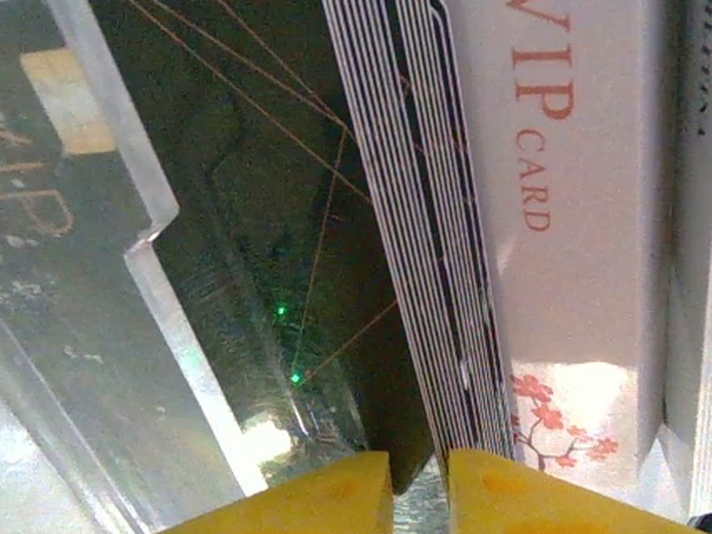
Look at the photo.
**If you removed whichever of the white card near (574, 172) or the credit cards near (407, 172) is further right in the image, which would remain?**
the credit cards

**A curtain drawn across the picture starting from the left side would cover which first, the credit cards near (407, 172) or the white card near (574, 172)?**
the credit cards

